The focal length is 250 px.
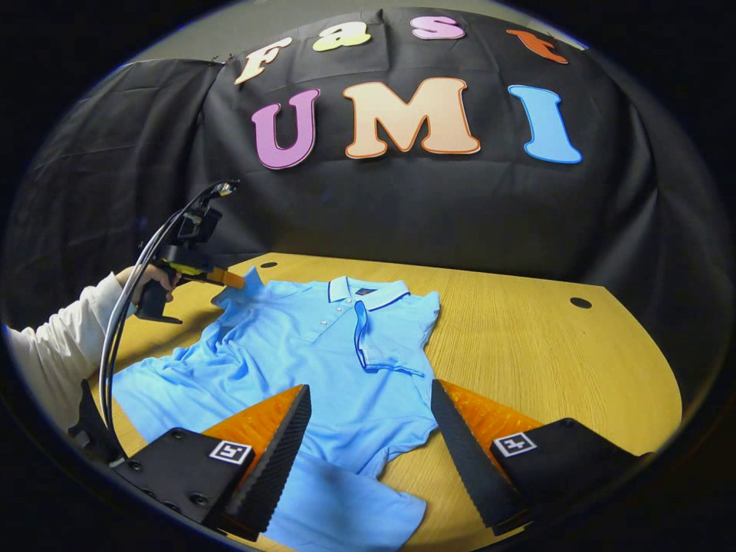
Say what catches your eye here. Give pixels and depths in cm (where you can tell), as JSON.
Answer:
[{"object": "shirt", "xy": [292, 345], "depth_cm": 32.7}, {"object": "white sleeve", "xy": [66, 337]}, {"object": "table", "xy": [552, 368], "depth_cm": 23.8}]

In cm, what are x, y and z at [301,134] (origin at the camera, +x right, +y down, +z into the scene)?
(-20.4, -49.8, 61.8)

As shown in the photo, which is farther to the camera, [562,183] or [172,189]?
[172,189]

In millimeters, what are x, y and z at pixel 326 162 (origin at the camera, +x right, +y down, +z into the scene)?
(-122, -383, 653)

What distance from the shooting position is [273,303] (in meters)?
0.452

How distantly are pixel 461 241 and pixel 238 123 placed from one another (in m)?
0.919

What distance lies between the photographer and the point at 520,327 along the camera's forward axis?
13.61 inches

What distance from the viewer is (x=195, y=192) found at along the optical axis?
2.560 ft

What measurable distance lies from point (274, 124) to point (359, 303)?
0.734 m

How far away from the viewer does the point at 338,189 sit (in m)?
0.678

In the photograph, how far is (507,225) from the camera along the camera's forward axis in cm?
55.5

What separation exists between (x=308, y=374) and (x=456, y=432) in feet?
0.739

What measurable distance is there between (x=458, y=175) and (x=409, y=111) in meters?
0.253

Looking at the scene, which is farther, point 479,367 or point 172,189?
point 172,189

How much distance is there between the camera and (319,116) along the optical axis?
0.594 m

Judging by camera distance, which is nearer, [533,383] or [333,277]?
[533,383]

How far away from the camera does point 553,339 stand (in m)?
0.298

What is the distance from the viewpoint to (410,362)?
10.66 inches
